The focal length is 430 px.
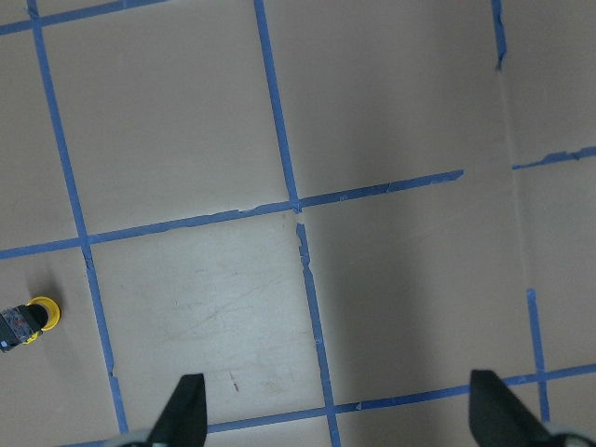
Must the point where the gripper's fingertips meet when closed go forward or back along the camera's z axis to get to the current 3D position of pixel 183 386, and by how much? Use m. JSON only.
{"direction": "back", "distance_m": 0.026}

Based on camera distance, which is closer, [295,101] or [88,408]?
[295,101]

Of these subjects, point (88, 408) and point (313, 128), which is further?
point (88, 408)

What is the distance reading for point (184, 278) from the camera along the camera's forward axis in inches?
19.14

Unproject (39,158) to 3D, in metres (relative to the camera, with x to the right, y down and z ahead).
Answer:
(-0.289, -0.074, 0.478)

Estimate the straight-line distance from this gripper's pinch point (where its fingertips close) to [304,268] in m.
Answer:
0.32

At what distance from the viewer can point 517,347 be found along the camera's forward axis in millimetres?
486

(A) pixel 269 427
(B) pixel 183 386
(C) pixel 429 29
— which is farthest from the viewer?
(A) pixel 269 427

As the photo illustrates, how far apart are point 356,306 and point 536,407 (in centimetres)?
23.8

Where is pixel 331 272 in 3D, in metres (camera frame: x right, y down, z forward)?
(0.035, 0.053, 0.483)

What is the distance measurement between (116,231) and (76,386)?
0.19m

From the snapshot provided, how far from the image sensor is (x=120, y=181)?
18.83 inches

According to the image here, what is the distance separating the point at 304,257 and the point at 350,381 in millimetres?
152

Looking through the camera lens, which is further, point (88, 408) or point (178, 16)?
point (88, 408)

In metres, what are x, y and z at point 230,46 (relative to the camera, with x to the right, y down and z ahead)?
(-0.075, -0.193, 0.464)

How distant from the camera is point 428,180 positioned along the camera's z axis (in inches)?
18.60

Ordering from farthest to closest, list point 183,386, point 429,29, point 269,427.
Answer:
point 269,427, point 429,29, point 183,386

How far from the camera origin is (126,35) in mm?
465

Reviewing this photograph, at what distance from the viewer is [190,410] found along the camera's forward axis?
126 millimetres

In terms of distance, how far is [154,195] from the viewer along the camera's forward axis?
479 millimetres

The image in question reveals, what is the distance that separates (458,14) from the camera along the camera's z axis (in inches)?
18.02

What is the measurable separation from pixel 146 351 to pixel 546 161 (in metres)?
0.49

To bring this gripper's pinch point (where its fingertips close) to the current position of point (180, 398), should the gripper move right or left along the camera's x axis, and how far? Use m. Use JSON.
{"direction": "left", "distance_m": 0.048}

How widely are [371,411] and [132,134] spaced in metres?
0.41

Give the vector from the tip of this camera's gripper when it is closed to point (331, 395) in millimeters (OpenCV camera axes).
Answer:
(24, 137, 334)

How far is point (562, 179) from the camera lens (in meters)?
0.47

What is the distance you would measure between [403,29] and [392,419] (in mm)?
433
